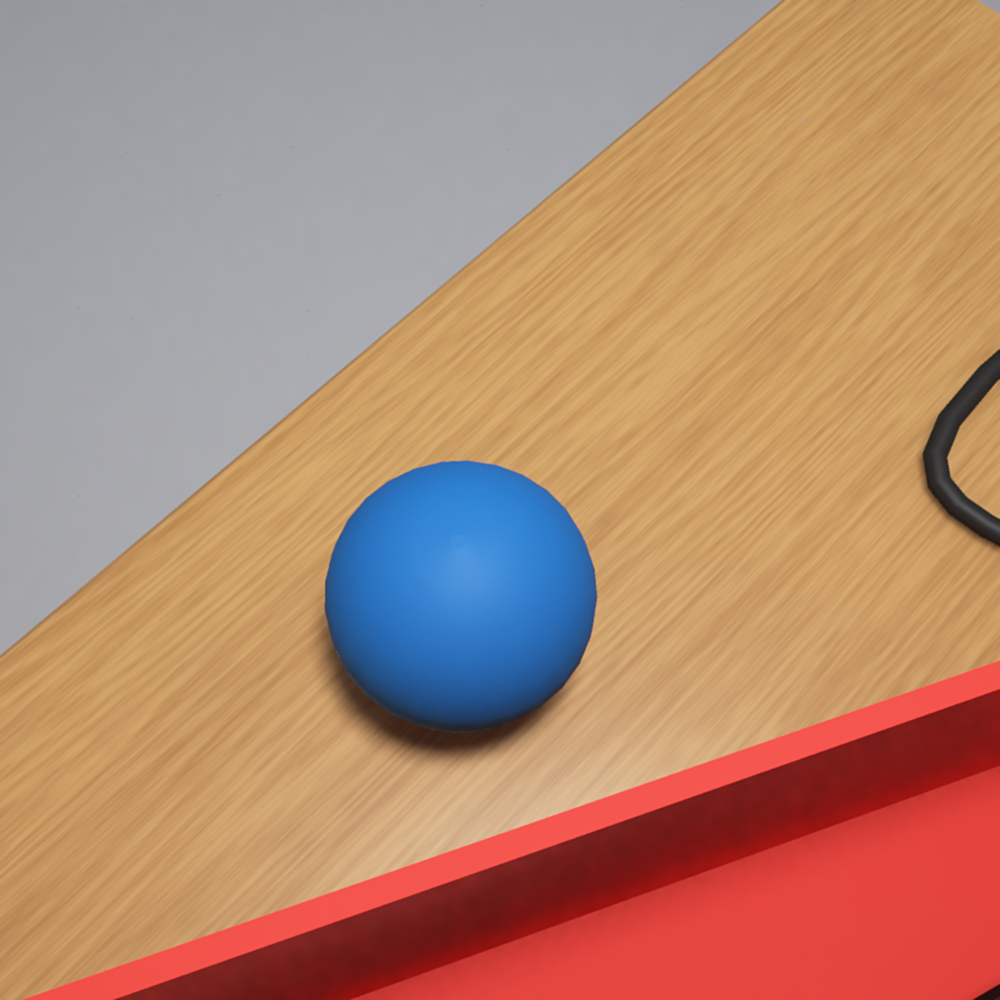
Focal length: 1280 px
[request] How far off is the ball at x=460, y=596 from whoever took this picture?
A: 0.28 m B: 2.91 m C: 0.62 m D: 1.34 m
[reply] A
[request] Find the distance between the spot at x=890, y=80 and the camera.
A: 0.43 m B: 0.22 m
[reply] A
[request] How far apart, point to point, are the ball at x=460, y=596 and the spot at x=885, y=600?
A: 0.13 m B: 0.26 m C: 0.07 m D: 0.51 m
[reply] A
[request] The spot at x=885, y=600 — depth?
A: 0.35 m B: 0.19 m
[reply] A
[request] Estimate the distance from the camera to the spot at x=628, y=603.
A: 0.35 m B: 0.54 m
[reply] A
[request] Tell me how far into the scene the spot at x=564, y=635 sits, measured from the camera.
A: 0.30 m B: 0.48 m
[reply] A
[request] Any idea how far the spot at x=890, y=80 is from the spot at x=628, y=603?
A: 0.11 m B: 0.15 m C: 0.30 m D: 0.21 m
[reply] D
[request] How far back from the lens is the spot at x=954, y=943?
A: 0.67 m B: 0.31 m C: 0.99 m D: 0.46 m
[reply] B
